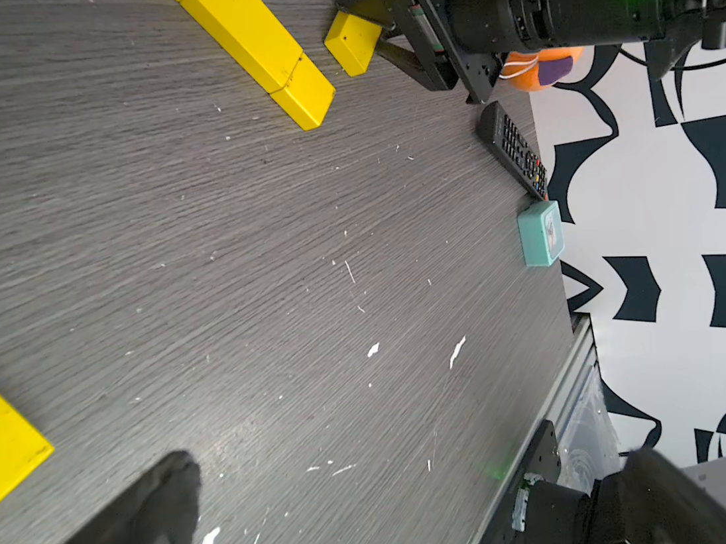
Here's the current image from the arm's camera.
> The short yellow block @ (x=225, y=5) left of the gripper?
Yes.
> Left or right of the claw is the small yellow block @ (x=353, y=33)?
left
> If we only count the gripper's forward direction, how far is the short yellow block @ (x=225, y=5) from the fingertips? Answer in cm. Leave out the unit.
18.8
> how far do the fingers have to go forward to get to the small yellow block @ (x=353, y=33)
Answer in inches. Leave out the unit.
10.3
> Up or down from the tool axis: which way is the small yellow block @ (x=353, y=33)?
up
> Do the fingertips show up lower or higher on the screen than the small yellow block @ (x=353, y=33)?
Lower.
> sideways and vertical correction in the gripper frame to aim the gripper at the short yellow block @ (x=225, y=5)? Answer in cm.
left 9.0 and up 8.0
